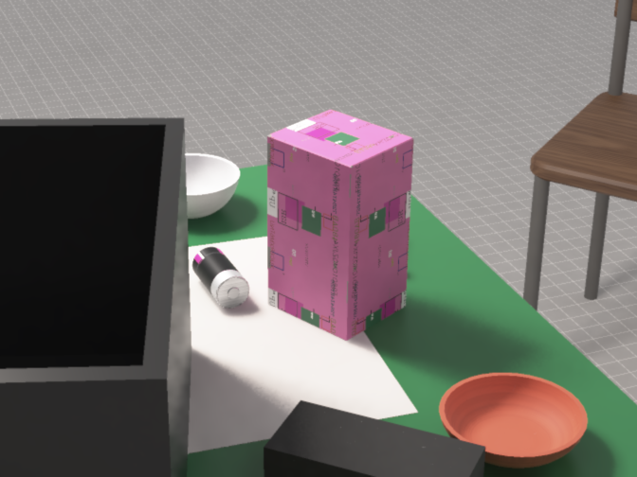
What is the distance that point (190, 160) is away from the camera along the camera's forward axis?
1.166 metres

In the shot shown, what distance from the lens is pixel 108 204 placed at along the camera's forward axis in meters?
0.889

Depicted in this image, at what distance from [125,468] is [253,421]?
0.250 meters

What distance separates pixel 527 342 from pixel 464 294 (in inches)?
3.00

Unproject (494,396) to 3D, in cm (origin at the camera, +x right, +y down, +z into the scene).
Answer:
(11.2, 10.1, 88.5)

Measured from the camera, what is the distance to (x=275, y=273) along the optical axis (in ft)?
3.249

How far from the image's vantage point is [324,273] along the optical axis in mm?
955

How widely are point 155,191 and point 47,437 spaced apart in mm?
291

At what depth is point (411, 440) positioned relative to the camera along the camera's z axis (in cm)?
81.0

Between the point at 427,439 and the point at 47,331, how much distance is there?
0.276 m

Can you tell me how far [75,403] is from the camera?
24.16 inches

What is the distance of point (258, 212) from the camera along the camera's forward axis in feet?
3.748

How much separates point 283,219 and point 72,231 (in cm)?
15.0

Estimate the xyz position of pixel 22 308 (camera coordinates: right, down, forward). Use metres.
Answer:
(-0.195, 0.046, 0.920)

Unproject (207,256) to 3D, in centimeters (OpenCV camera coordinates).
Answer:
(-8.1, 1.4, 101.9)

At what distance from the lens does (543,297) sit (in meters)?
2.916

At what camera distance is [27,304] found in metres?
0.919

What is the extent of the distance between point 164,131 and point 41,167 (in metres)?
0.081
